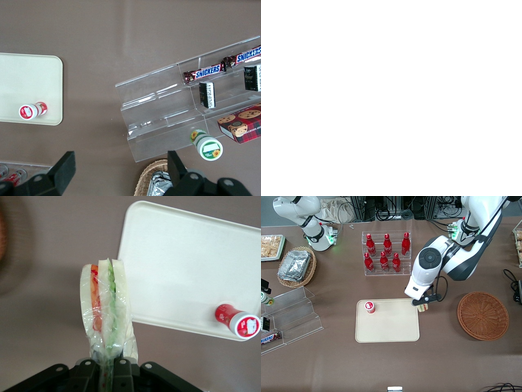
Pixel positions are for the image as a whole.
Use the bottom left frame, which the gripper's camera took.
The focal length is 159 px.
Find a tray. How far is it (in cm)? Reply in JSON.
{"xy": [183, 269], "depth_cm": 36.8}
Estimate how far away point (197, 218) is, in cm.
34.1
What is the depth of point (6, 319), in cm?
39.5
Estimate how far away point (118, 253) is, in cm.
35.8
